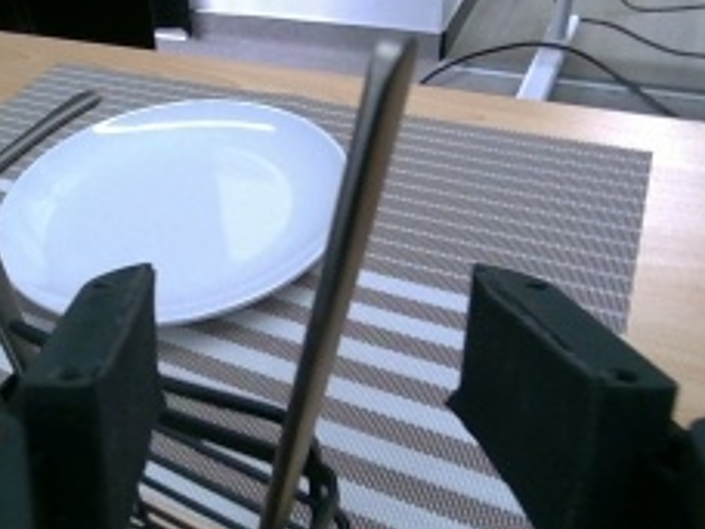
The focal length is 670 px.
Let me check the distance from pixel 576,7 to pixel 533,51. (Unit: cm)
29.6 centimeters

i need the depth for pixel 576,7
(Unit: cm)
200.3 centimeters

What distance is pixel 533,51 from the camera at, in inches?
71.8 inches

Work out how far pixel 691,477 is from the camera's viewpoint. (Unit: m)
0.069 meters

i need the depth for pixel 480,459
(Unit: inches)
10.5 inches

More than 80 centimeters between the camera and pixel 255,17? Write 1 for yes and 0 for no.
1

